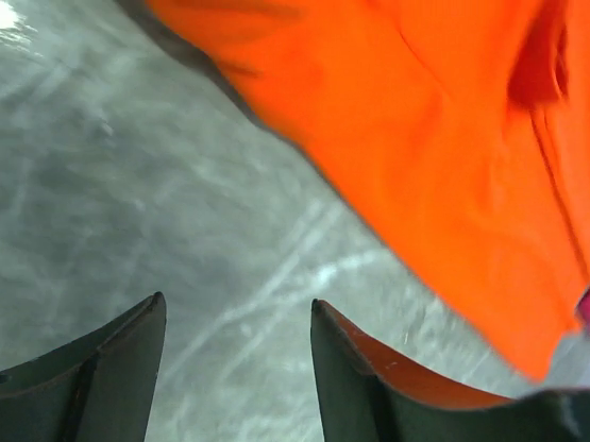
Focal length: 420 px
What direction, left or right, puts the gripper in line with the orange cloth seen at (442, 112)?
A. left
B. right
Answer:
B
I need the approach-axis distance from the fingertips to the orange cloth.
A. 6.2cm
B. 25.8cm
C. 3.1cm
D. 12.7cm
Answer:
D
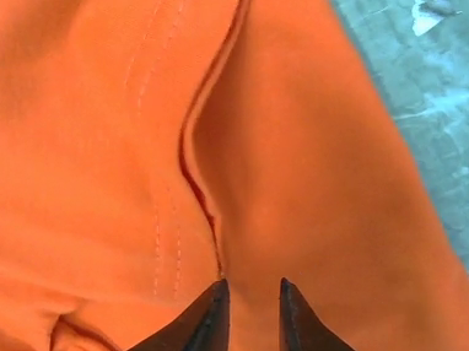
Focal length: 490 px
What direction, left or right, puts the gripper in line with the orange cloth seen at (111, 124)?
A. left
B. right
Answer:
A
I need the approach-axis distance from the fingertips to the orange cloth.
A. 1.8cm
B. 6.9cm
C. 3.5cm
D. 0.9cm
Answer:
C
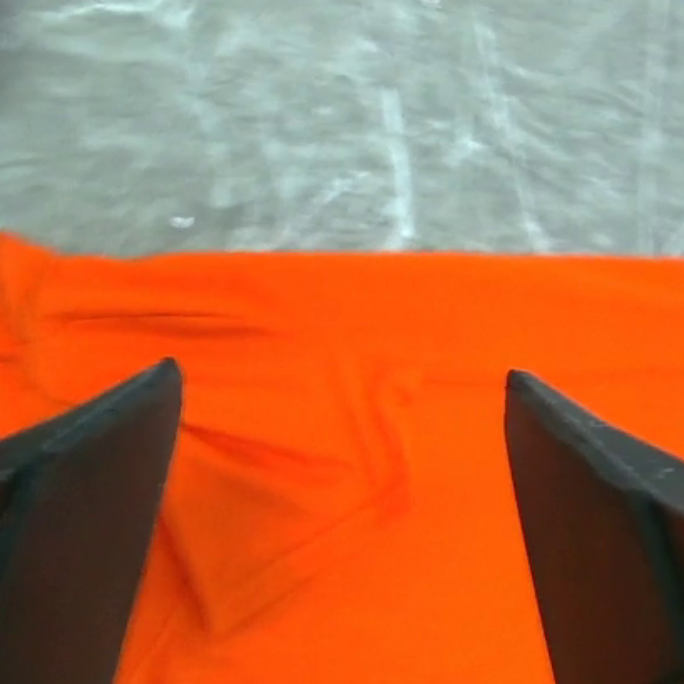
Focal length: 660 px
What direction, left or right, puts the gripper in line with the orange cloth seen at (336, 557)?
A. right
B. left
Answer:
B
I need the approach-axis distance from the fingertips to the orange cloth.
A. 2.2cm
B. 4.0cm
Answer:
B
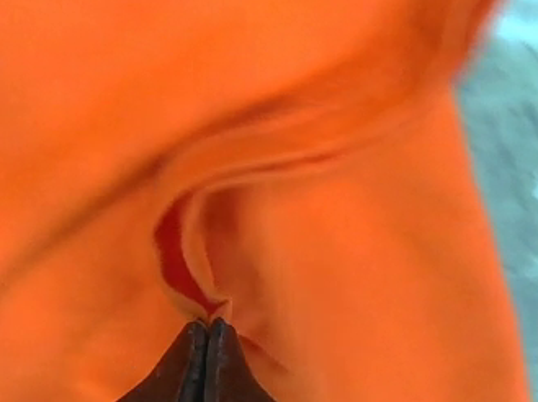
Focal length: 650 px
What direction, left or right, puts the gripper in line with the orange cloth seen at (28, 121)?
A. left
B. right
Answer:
A
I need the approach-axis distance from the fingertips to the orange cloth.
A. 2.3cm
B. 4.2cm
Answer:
B
